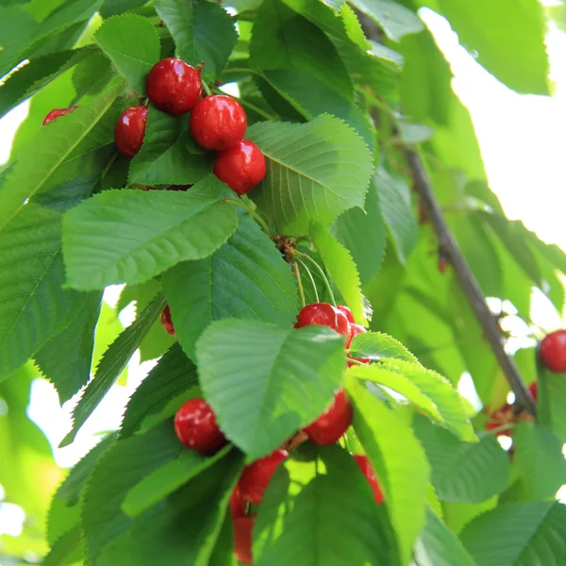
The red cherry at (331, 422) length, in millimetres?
19 mm
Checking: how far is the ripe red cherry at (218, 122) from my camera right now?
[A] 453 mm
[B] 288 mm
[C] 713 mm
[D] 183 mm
A
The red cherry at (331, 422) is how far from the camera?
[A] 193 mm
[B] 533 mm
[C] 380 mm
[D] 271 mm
C
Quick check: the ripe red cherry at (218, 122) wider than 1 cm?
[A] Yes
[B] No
A
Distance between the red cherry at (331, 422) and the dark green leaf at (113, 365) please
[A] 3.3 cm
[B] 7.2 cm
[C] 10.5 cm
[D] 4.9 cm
C
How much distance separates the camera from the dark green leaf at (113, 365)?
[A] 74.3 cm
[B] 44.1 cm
B
